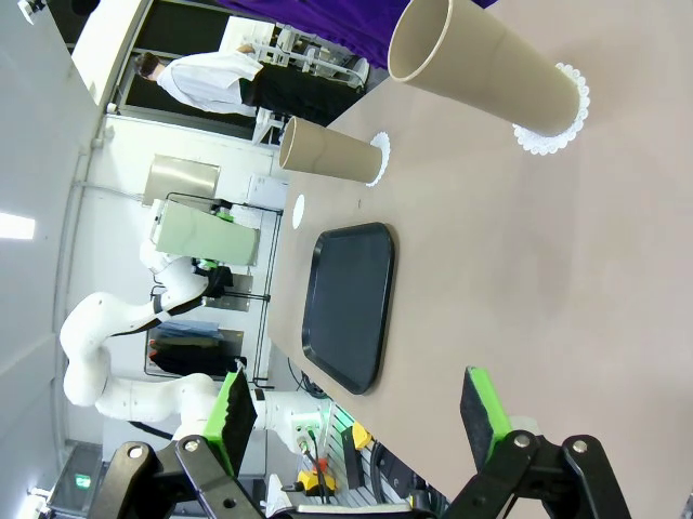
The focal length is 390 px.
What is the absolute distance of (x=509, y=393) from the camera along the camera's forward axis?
0.33 m

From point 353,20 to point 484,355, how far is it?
2.377ft

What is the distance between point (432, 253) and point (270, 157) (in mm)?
4414

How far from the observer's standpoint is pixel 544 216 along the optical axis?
319mm

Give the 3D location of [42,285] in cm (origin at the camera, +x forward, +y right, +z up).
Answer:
(296.7, -301.0, -16.3)

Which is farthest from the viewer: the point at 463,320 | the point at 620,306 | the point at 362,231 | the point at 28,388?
the point at 28,388

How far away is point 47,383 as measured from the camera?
3096 millimetres

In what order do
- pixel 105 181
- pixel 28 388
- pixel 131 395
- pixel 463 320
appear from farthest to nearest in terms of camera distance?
pixel 105 181 → pixel 28 388 → pixel 131 395 → pixel 463 320

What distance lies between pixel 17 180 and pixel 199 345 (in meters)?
2.58

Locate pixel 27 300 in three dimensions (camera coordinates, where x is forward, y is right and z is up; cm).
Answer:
(264.1, -290.7, -27.5)

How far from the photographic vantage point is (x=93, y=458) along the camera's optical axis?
3.51 metres

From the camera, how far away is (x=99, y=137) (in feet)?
12.15

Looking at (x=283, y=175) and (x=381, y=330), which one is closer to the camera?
(x=381, y=330)

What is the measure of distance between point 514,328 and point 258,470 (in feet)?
16.43

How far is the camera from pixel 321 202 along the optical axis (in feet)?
2.93

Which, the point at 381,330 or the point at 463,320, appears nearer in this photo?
the point at 463,320

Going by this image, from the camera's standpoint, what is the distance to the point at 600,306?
0.842 ft

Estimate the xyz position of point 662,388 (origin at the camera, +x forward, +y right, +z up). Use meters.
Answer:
(0.196, 0.207, -0.080)

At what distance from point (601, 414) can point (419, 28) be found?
13.25 inches

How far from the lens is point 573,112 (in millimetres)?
288

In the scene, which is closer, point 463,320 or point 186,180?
point 463,320

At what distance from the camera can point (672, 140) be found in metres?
0.20
